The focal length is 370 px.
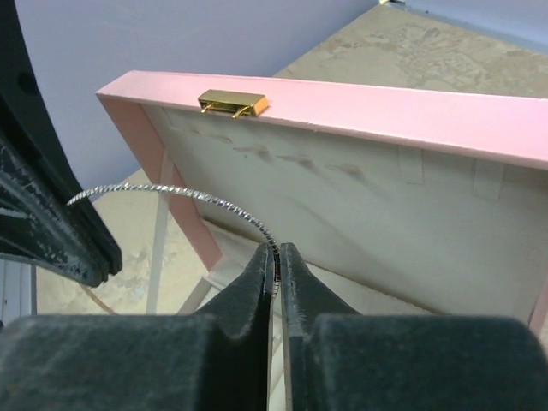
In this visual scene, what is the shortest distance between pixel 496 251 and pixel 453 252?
1.7 centimetres

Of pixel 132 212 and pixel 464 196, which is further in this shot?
pixel 132 212

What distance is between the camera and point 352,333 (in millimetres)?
33

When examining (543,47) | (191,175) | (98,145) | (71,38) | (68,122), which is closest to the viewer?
(191,175)

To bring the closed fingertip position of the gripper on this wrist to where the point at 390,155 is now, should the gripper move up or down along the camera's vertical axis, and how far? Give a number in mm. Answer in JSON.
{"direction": "up", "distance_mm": 36}

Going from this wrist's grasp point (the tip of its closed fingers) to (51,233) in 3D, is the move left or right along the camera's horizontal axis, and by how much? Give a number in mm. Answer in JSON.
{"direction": "left", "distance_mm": 85}

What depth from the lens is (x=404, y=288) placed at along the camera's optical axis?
187 mm

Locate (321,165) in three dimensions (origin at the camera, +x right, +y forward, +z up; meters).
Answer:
(0.021, 0.161, 0.017)

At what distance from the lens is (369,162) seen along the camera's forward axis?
14.2 centimetres

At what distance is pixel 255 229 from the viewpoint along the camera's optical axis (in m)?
0.25

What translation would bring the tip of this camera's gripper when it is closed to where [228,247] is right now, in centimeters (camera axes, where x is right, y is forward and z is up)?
(-3.8, 15.3, -1.7)

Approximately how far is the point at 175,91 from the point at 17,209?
3.25 inches

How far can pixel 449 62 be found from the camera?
1.577 ft

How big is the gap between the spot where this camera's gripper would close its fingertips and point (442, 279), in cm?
7.6

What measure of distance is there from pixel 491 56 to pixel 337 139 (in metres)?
0.43

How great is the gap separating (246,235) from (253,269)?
155 mm

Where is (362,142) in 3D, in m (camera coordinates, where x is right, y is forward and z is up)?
(0.033, 0.136, 0.023)

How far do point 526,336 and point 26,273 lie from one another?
0.67 metres

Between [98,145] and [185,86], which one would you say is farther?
[98,145]

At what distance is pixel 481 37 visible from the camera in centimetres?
48.5

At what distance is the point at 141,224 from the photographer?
1.727 feet

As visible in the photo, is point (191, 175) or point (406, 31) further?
point (406, 31)

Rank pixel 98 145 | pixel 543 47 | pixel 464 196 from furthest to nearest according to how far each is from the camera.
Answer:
pixel 98 145
pixel 543 47
pixel 464 196

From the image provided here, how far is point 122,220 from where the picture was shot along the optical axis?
55.1cm

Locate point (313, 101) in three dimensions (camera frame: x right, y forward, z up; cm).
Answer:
(1.4, 13.0, 3.6)

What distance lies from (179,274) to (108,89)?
0.27 metres

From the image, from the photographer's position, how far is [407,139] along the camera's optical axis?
0.10 m
